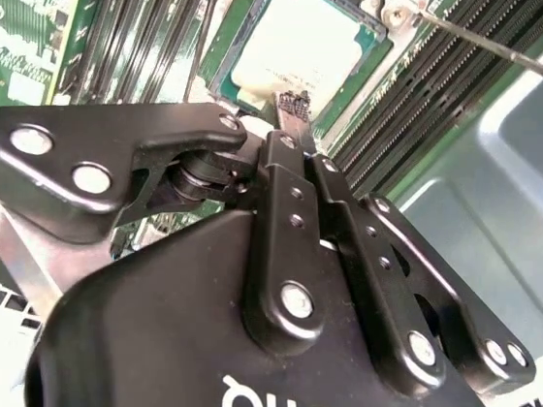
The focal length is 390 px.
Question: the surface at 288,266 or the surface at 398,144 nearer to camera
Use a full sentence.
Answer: The nearer to the camera, of the surface at 288,266 and the surface at 398,144, is the surface at 288,266.

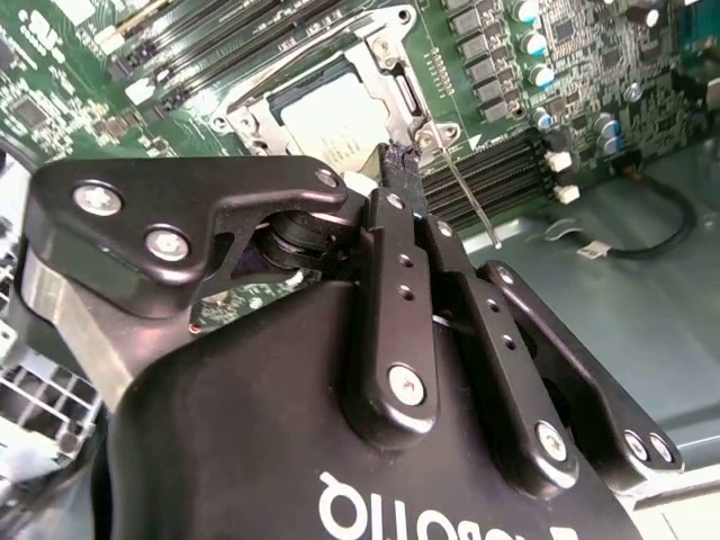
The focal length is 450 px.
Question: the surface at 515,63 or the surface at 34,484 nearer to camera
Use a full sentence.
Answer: The nearer to the camera, of the surface at 515,63 and the surface at 34,484, is the surface at 515,63.

